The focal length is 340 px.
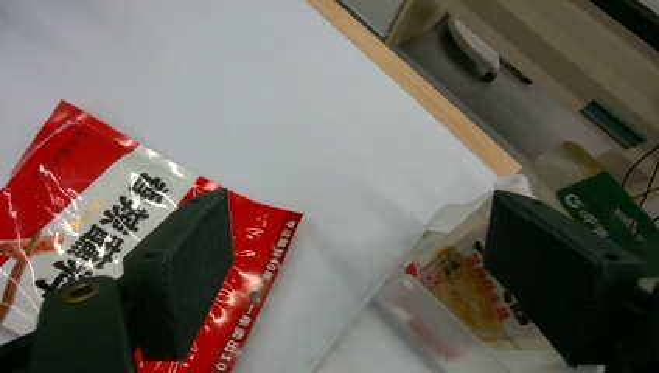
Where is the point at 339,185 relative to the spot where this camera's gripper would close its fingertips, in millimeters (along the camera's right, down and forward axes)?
(2, -7, 238)

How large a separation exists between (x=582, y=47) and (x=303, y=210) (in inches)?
51.01

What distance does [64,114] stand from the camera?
276mm

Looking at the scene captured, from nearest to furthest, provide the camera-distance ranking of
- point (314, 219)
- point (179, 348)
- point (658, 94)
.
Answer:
point (179, 348), point (314, 219), point (658, 94)

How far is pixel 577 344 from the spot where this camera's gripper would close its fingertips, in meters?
0.07

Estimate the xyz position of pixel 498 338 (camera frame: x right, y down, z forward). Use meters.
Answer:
(0.116, 0.104, 0.229)

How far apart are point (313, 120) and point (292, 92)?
1.78 inches

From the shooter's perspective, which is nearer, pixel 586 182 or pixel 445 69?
pixel 586 182

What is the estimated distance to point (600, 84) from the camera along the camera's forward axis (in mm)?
1150

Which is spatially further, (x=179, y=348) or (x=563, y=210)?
(x=563, y=210)

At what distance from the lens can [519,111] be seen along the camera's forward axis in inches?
68.20

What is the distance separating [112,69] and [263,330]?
0.29 m

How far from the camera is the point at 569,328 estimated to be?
0.07m

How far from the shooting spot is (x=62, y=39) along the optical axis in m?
0.33

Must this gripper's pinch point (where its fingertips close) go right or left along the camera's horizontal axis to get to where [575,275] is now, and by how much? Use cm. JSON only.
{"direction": "right", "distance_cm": 4.1}

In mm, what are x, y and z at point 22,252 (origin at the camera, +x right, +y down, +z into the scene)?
(-197, 43, 216)

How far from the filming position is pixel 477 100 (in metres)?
1.66

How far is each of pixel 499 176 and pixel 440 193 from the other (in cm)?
14.2

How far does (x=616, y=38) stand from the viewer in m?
1.07

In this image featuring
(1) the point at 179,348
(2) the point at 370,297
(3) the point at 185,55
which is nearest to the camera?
(1) the point at 179,348

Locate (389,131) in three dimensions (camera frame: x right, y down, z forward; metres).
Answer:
(0.075, -0.068, 0.419)

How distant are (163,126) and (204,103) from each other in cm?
5.0

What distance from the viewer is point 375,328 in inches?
11.23

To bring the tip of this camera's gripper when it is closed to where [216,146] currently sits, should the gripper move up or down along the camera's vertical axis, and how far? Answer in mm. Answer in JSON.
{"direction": "up", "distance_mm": 44}

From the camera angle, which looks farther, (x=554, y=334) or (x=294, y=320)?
(x=294, y=320)

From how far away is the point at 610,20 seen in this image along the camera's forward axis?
3.469 ft

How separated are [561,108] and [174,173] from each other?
7.269 ft
